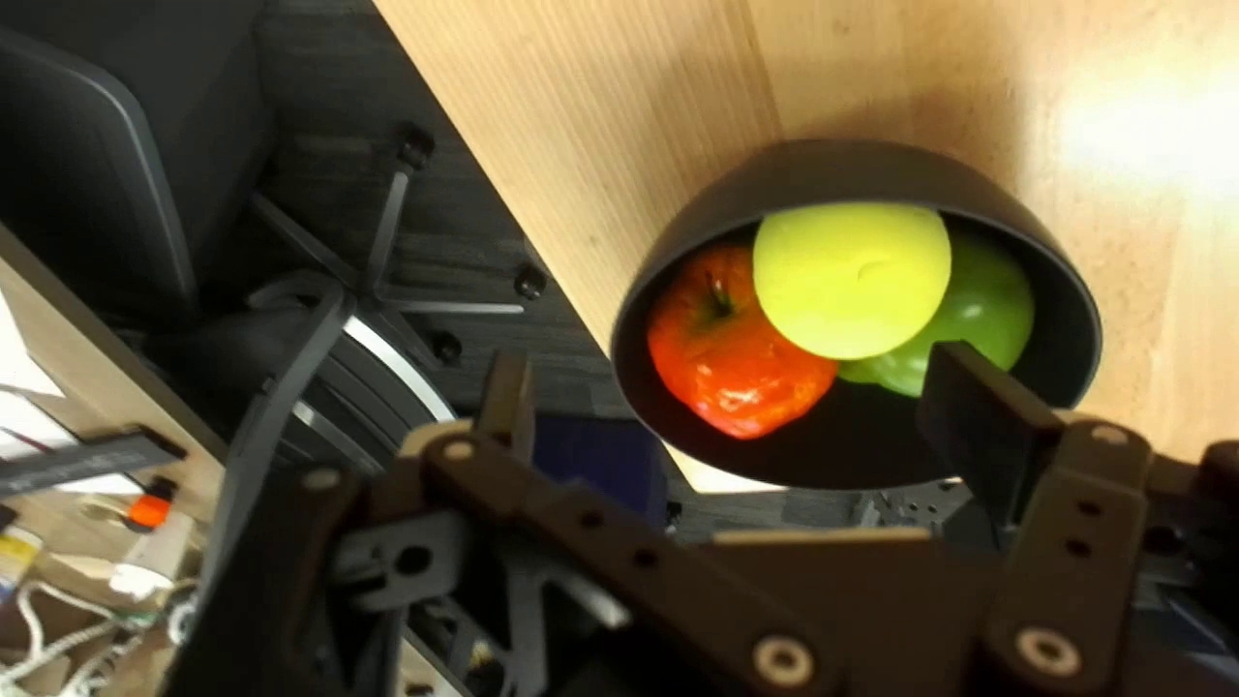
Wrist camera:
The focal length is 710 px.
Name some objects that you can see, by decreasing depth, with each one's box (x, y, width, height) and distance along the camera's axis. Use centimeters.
- black office chair: [0, 0, 454, 470]; 91.9 cm
- black bowl: [611, 140, 491, 350]; 34.0 cm
- red tomato: [647, 244, 190, 195]; 26.6 cm
- yellow ball: [754, 203, 197, 157]; 21.9 cm

